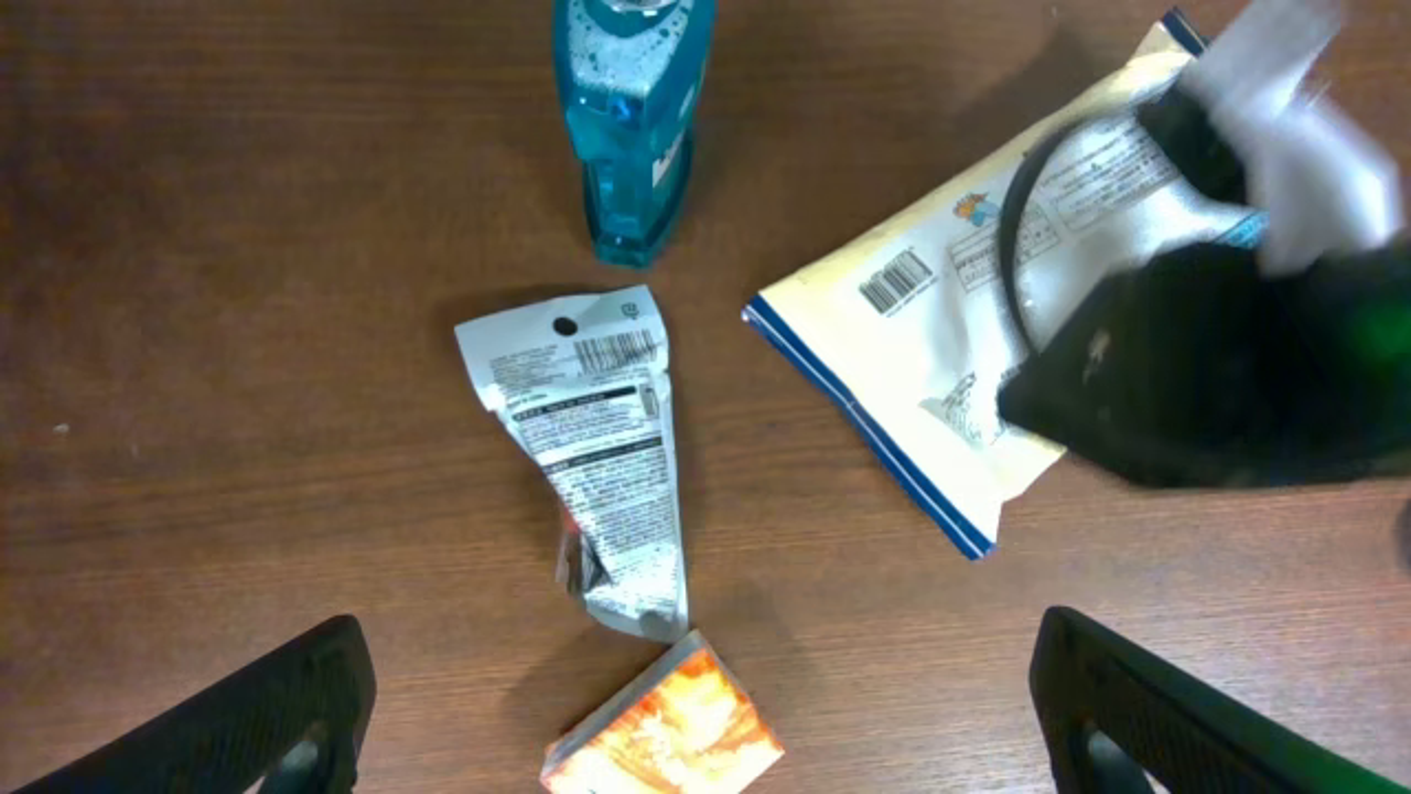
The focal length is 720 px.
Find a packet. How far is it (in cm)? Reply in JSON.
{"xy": [565, 356], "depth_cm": 27.1}
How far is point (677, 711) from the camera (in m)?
0.254
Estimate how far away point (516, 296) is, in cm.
29.3
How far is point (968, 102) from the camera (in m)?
0.322
